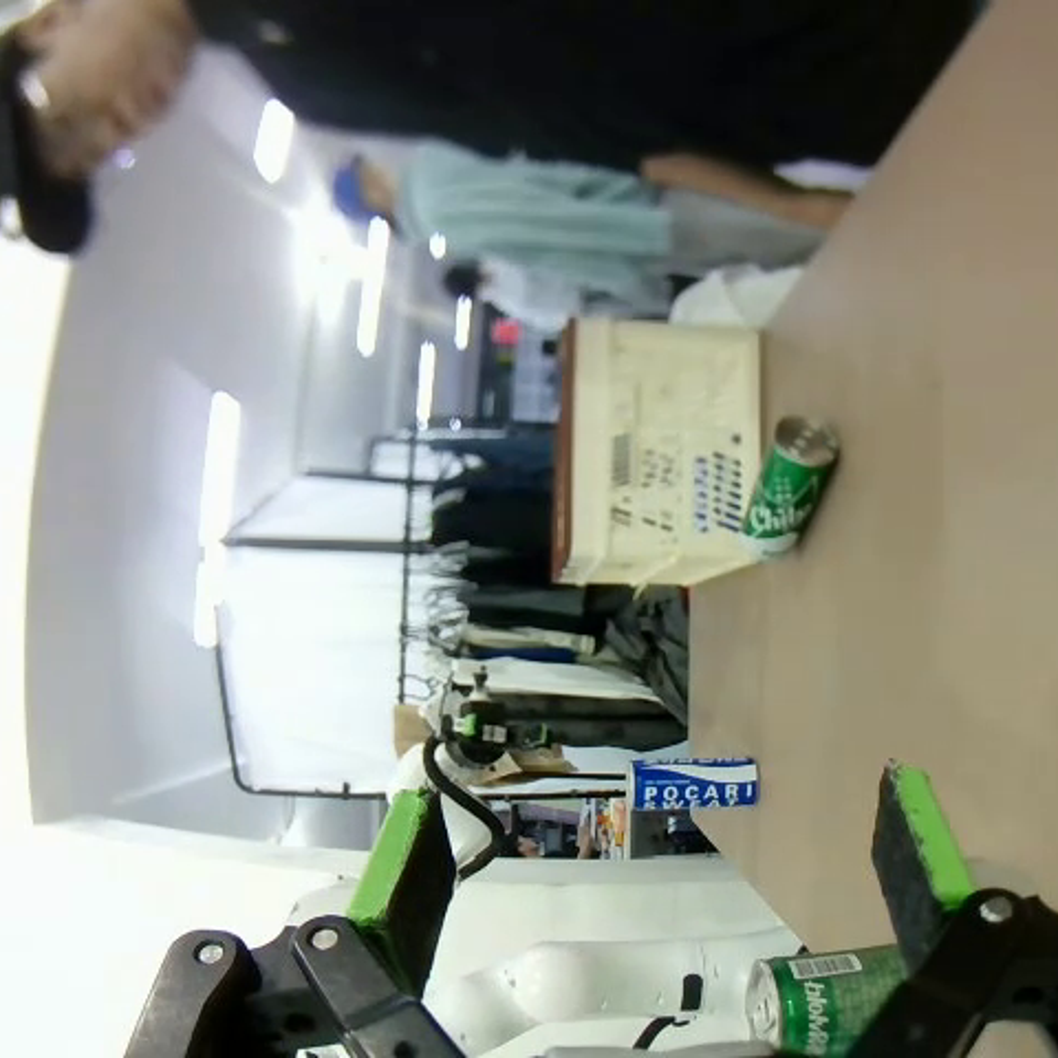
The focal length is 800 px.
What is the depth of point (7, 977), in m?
1.448
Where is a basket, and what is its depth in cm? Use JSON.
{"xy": [660, 424], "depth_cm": 81.0}
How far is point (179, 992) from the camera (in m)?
0.081
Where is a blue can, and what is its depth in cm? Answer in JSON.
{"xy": [708, 781], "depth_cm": 79.3}
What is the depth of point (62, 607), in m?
2.060
